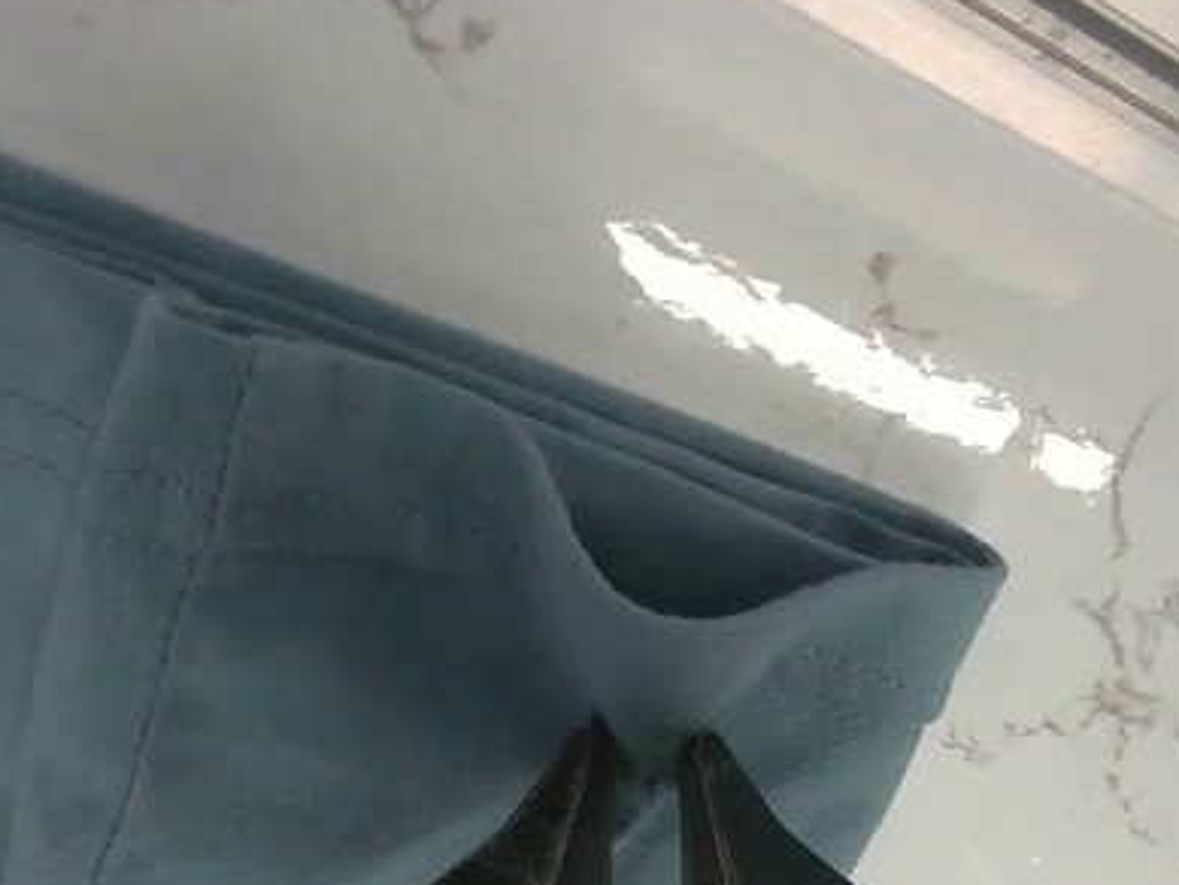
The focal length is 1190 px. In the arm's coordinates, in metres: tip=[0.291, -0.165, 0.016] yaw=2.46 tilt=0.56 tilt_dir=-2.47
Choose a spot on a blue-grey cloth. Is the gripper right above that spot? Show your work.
Blue-grey cloth: pixel (162, 589)
Going straight down, the gripper lands at: (642, 759)
Error right in the image ~ -0.054 m
Error up in the image ~ 0.026 m
Image right, in the arm's axes = (cos(yaw), sin(yaw)) = (cos(2.46), sin(2.46)) = (-0.777, 0.630)
Image up, in the arm's axes = (-sin(yaw), cos(yaw)) = (-0.630, -0.777)
Move = error right * image right + error up * image up = -0.054 * (-0.777, 0.630) + 0.026 * (-0.630, -0.777) = (0.026, -0.054) m
Target = tip + move = (0.291, -0.165) + (0.026, -0.054) = (0.317, -0.219) m
Length of the move = sqrt(0.026**2 + (-0.054)**2) = 0.060 m
Lined up (within 0.02 m)? 0.060 >= 0.02, so no
